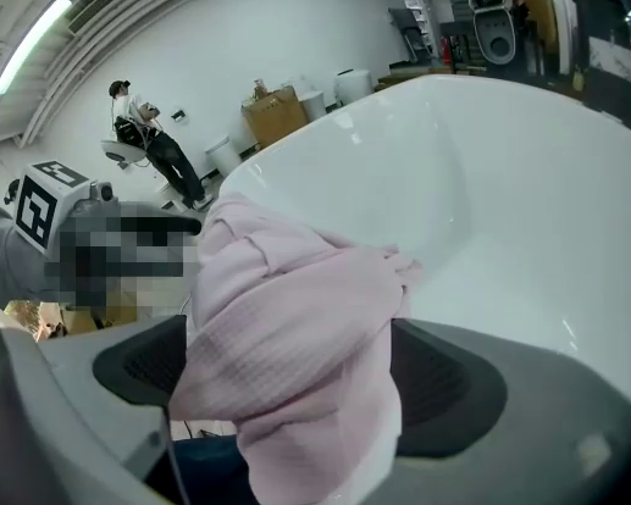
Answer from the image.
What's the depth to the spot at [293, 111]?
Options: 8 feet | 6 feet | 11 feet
6 feet
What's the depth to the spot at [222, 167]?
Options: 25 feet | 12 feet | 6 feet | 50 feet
6 feet
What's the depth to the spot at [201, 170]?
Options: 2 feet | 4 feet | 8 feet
8 feet
